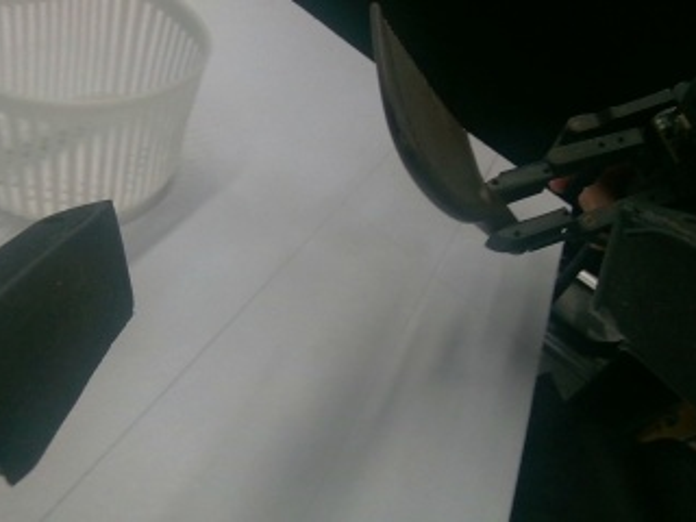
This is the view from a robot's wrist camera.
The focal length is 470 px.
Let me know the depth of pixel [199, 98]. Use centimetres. Approx. 37.8 cm.
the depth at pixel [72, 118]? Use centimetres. Approx. 19.8 cm.
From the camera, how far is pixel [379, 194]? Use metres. Approx. 0.411 m.
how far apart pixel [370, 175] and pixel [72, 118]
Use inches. Approx. 10.4 in.
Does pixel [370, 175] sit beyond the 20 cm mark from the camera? Yes.
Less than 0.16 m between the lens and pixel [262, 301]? No.
